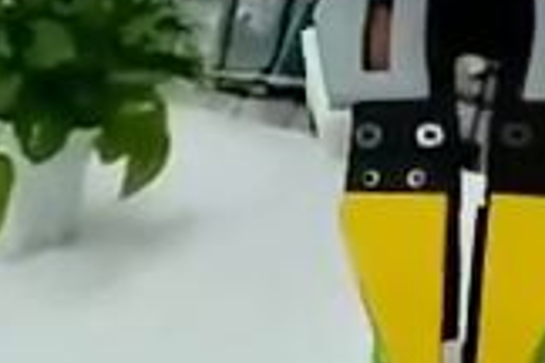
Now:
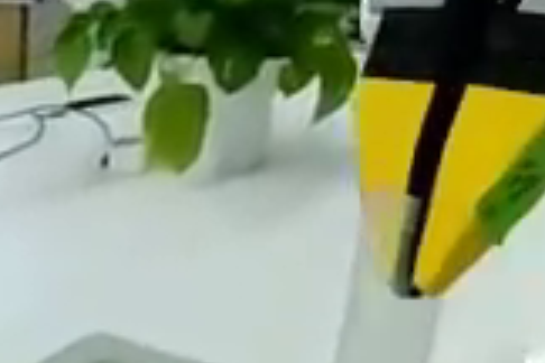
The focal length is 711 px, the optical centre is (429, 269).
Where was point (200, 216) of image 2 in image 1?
[1, 293]
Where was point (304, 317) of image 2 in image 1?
out of view
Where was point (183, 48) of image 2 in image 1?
out of view
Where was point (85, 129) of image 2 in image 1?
out of view
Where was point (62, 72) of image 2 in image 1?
out of view
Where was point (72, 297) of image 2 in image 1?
out of view
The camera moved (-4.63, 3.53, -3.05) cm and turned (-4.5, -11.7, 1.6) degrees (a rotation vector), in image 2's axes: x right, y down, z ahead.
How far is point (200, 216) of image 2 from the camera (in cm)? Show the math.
Match in image 1: (1, 293)
Lens distortion: too large to triangulate
Depth ~ 60.5 cm
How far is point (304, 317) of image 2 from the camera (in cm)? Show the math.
Match in image 1: out of view, so can't triangulate
Depth ~ 45.7 cm
